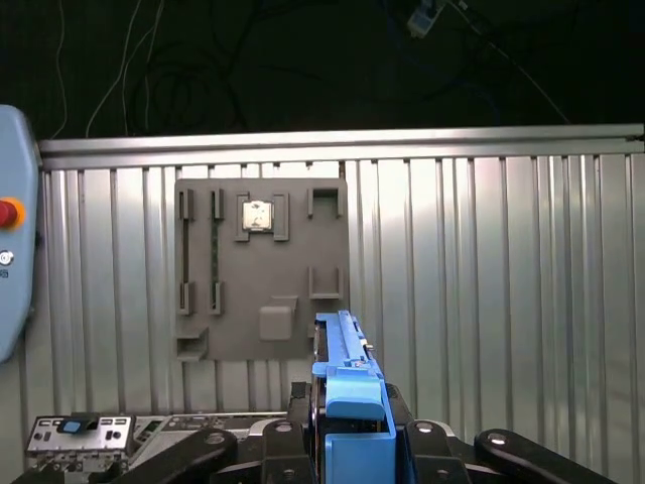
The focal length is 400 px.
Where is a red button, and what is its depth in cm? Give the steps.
Pixel: (7, 209)
Opposite edges: (9, 202), (9, 227)
Apparent size = 227 - 202 = 25 px
Actual size ~ 2.8 cm
Depth = focal length * actual size / apparent size = 400 * 2.8 / 25 = 44.8 cm
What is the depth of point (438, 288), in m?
0.49
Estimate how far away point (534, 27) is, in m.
1.33
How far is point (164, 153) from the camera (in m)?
0.49
